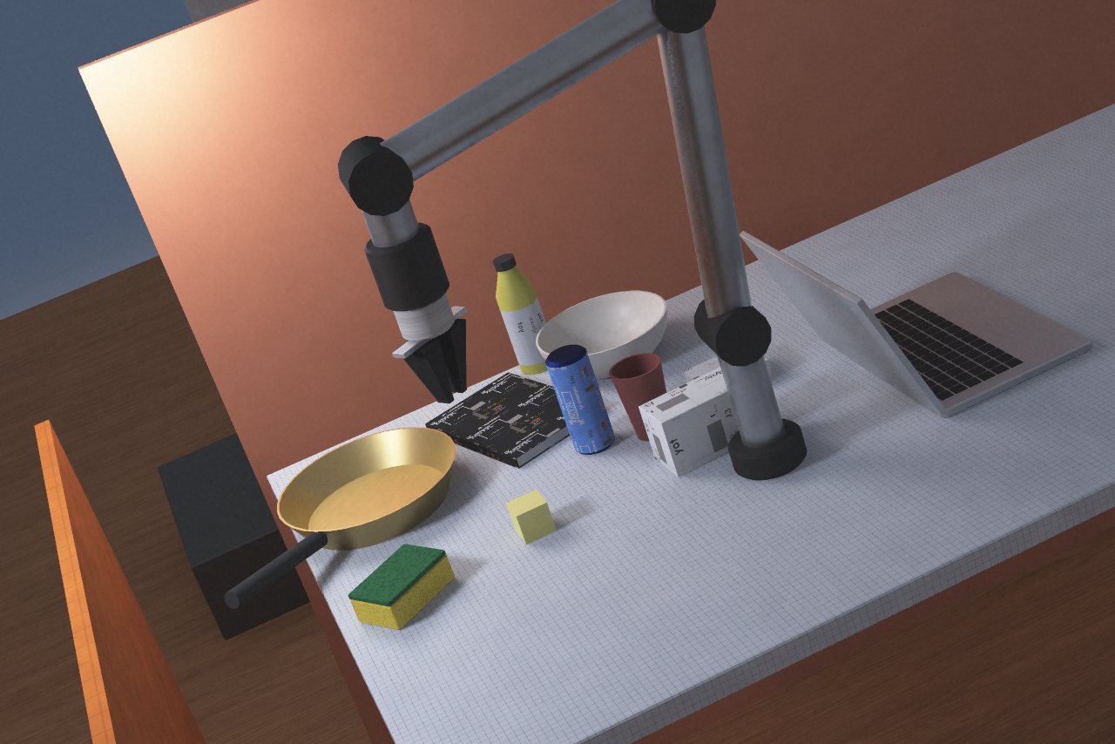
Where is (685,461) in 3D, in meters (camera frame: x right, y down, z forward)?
(0.152, 0.106, 2.097)

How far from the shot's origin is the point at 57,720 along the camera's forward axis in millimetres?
3874

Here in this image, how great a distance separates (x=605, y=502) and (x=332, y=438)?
0.776 m

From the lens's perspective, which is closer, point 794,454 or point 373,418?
point 794,454

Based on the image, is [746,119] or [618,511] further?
[746,119]

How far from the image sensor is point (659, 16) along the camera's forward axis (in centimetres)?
180.5

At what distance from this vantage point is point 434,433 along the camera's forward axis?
2306mm

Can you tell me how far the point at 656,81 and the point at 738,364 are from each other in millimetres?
892

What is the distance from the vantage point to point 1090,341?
2.069 m

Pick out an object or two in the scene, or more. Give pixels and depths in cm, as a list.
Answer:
- bowl (608, 328): 248.5 cm
- box (691, 423): 208.4 cm

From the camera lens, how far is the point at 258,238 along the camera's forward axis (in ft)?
8.580

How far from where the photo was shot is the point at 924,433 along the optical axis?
79.51 inches

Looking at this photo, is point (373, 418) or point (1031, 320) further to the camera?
point (373, 418)

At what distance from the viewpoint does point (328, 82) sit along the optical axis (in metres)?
2.575

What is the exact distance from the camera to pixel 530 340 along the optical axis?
96.45 inches

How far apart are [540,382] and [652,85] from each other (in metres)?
0.593

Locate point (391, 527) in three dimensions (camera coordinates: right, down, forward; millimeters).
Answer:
(-203, 190, 2161)

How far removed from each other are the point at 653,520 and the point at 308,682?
184.9 cm
